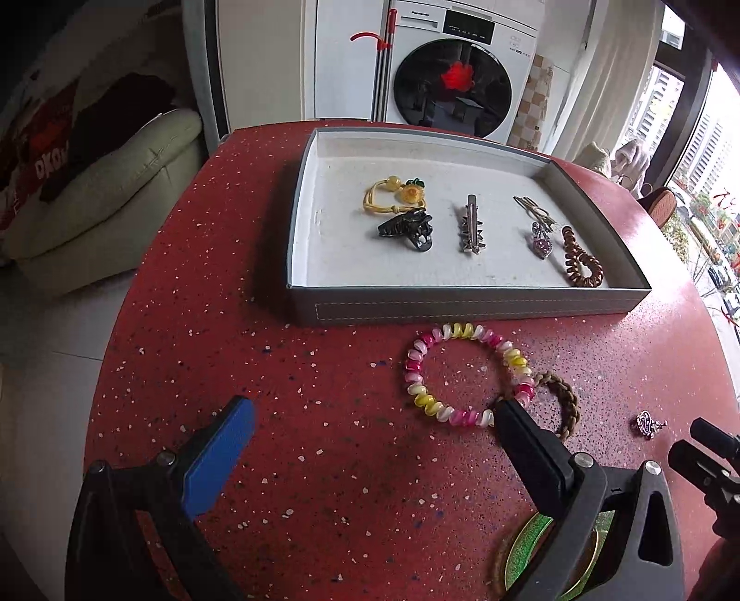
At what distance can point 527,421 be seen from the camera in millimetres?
85

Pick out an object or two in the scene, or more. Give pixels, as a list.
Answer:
- green bangle (531, 545)
- braided brown band (564, 400)

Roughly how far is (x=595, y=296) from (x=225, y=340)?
24.3 centimetres

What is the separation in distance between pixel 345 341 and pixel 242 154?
0.281 meters

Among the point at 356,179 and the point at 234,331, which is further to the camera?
the point at 356,179

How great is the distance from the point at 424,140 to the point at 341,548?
33.9 centimetres

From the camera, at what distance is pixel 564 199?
26.1 centimetres

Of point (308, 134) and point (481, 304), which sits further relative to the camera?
point (308, 134)

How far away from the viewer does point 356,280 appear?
0.176 meters

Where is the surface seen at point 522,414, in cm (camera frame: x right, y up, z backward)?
(5.5, -3.6, -9.0)

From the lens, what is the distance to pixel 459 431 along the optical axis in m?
0.132

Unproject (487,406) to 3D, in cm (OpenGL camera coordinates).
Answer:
(6.2, -4.8, -14.0)

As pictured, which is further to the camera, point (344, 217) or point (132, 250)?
point (132, 250)

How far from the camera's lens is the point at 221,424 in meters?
0.084

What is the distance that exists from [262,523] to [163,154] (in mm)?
805

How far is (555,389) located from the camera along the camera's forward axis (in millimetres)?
146

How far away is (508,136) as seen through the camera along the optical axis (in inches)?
40.11

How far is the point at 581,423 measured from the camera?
0.441ft
